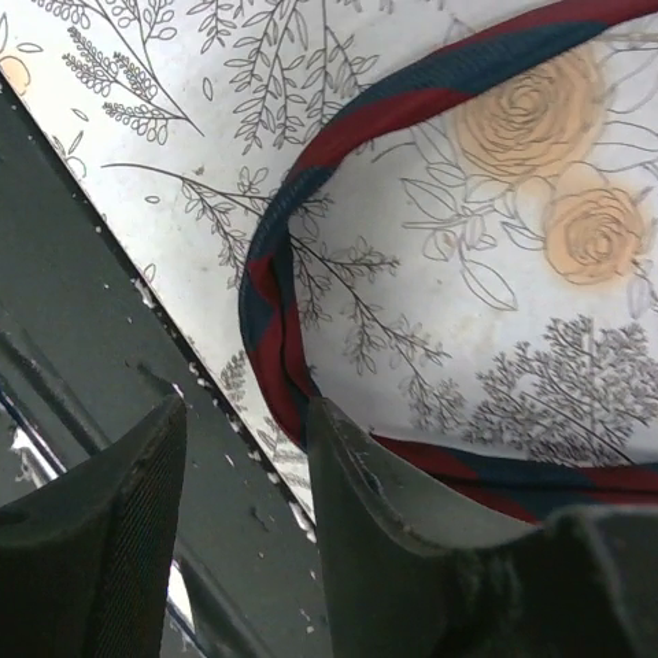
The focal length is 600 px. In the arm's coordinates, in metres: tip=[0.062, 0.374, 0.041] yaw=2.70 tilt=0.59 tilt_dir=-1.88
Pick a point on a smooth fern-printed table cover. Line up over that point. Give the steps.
Smooth fern-printed table cover: pixel (558, 305)
Going straight down, the gripper lands at: (256, 372)
Error right in the image ≈ 0.086 m
Error up in the image ≈ 0.020 m
Image right, in the arm's axes = (cos(yaw), sin(yaw)) = (cos(2.70), sin(2.70)) = (-0.904, 0.427)
Image up, in the arm's axes = (-sin(yaw), cos(yaw)) = (-0.427, -0.904)
Move = error right × image right + error up × image up = 0.086 × (-0.904, 0.427) + 0.020 × (-0.427, -0.904) = (-0.086, 0.019) m
Goal = tip + move = (0.062, 0.374) + (-0.086, 0.019) = (-0.024, 0.393) m
Length of the move = √((-0.086)² + 0.019²) = 0.088 m
Lined up before the move (within 0.02 m)? 0.088 ≥ 0.02, so no
